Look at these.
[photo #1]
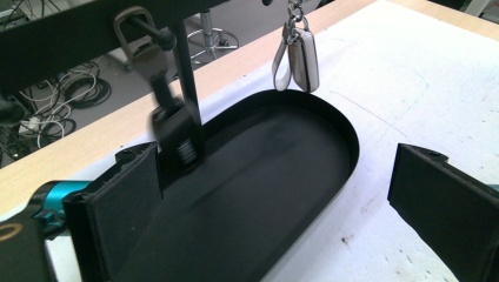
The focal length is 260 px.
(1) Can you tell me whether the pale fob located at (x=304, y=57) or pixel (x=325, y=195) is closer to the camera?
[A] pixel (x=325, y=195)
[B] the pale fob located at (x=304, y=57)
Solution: B
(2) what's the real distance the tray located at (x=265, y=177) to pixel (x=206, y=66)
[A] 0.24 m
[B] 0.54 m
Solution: A
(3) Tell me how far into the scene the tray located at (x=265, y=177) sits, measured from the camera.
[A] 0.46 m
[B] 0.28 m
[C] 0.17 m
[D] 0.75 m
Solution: B
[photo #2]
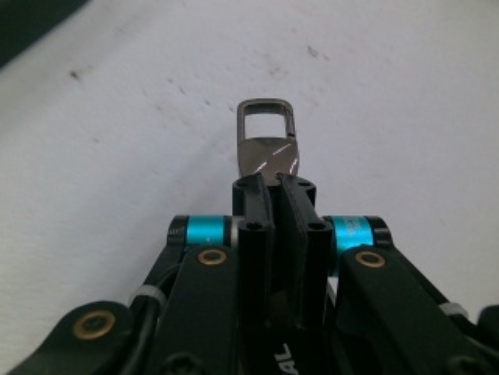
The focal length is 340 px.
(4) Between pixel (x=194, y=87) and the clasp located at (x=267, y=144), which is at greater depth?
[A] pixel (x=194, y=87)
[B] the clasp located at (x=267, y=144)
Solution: A
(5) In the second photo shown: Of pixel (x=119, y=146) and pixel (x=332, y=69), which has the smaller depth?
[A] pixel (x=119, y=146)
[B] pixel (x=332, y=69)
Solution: A
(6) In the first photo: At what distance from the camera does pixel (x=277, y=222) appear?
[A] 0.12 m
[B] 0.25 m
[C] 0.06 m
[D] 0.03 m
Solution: B
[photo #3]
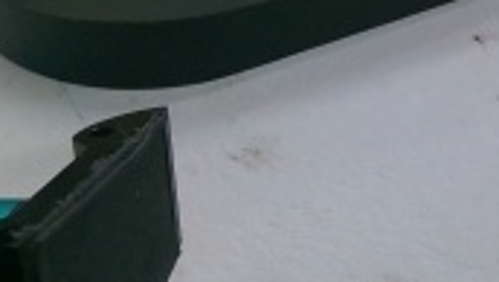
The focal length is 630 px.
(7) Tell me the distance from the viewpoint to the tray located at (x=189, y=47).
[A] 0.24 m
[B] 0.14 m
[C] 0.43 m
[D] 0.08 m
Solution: A
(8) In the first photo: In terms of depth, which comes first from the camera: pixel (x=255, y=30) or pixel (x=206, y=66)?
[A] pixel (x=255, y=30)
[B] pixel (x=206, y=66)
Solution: B
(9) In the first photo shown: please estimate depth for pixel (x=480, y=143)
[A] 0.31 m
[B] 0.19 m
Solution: A
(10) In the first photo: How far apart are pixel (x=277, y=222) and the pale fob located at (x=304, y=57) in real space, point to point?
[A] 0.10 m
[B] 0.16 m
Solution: B
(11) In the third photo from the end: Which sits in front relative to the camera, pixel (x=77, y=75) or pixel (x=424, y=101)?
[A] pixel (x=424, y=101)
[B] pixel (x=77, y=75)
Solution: A
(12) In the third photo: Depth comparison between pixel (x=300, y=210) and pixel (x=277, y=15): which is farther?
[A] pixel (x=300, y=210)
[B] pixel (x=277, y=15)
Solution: B
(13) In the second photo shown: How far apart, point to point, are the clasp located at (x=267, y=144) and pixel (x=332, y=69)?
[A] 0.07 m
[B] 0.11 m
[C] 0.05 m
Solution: B
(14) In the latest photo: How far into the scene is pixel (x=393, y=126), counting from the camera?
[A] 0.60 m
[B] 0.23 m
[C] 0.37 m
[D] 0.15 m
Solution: B
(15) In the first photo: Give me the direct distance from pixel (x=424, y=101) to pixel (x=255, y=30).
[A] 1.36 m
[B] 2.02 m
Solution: A
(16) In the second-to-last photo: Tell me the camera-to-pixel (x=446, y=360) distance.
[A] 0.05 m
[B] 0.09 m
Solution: A
